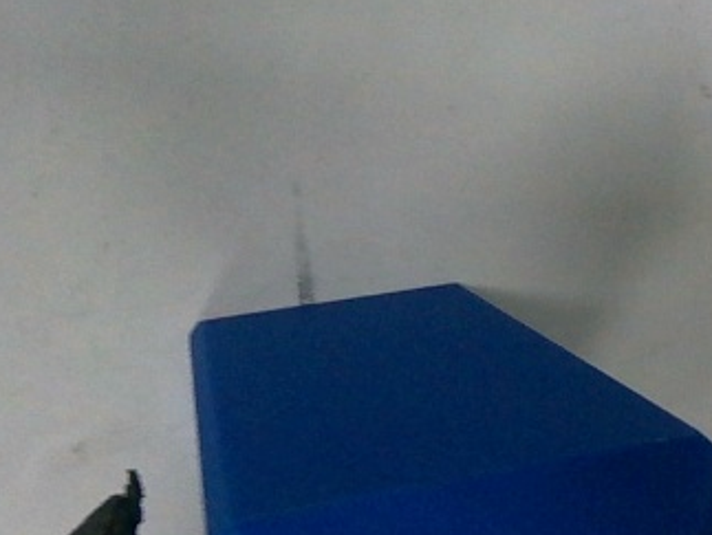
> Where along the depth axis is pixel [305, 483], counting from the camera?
0.078 m
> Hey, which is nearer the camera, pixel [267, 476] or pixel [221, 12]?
Pixel [267, 476]
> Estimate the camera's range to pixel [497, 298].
0.147 m
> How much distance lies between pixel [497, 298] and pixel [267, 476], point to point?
0.075 m
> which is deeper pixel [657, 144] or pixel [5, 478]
Pixel [657, 144]
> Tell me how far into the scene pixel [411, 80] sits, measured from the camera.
0.137 m
